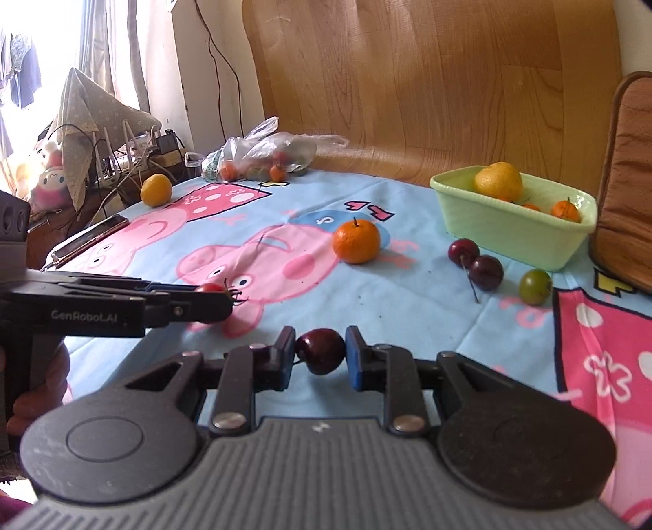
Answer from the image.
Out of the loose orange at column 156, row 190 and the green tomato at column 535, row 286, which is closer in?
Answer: The green tomato
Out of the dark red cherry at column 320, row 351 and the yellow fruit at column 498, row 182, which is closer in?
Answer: The dark red cherry
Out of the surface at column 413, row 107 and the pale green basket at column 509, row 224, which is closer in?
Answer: The pale green basket at column 509, row 224
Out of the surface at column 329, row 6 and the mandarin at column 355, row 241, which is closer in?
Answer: The mandarin at column 355, row 241
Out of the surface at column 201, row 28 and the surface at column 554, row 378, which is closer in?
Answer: The surface at column 554, row 378
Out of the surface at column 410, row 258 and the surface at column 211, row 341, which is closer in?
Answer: The surface at column 211, row 341
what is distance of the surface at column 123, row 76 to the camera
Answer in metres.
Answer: 0.836 m
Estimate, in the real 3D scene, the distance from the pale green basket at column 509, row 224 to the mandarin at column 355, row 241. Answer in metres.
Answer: 0.136 m
